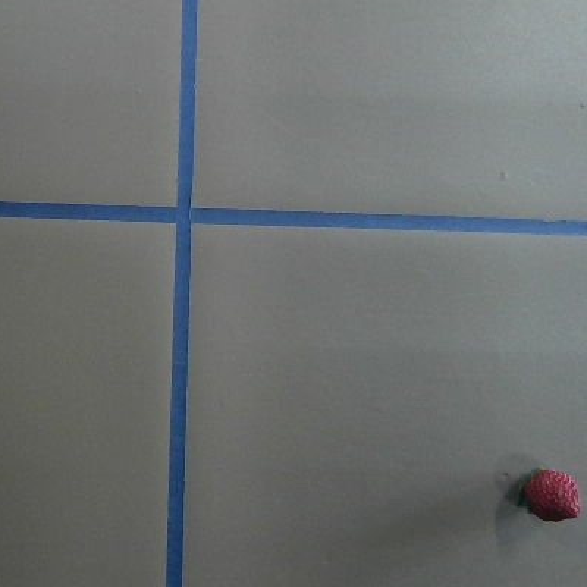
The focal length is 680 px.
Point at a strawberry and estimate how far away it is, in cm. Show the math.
Position in the image: (552, 498)
Edge pixels: (552, 470), (552, 520)
Apparent size = 520 - 470 = 50 px
Physical size: about 2.9 cm
Distance from the camera = focal length * physical size / apparent size = 680 * 2.9 / 50 = 39.4 cm
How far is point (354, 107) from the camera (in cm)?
44.1
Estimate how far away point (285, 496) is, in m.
0.423
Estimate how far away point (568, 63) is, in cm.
44.8
